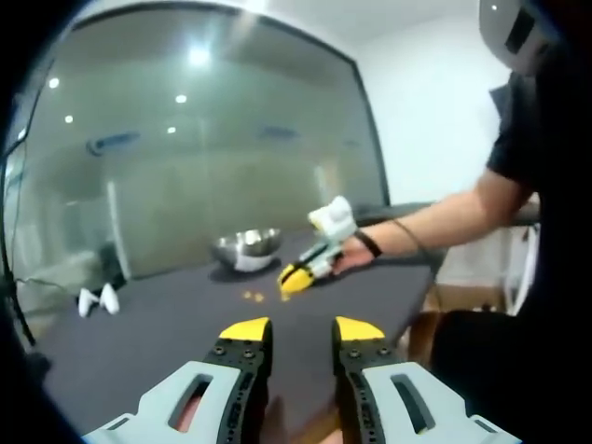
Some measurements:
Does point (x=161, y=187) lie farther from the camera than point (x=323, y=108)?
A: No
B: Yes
A
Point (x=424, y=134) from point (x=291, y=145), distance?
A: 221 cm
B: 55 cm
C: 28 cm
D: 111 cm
D
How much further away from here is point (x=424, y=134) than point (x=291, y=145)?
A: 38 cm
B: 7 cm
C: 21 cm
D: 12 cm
C
